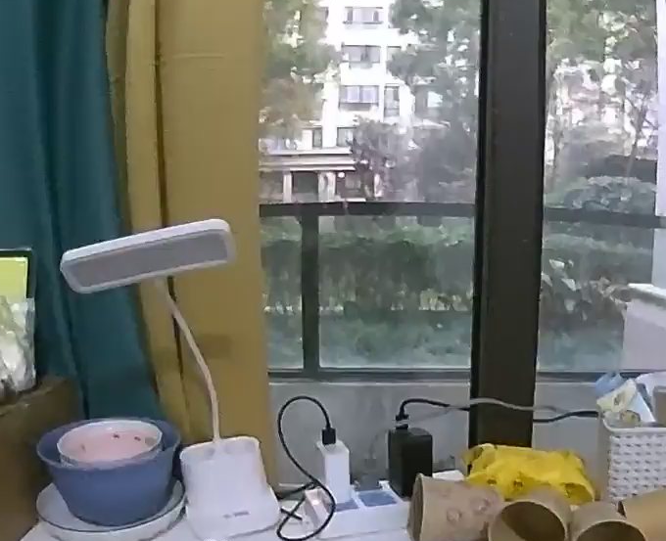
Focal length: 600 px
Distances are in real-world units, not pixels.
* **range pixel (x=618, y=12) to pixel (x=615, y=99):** 125 mm
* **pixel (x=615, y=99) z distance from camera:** 686 mm
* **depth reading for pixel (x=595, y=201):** 698 mm
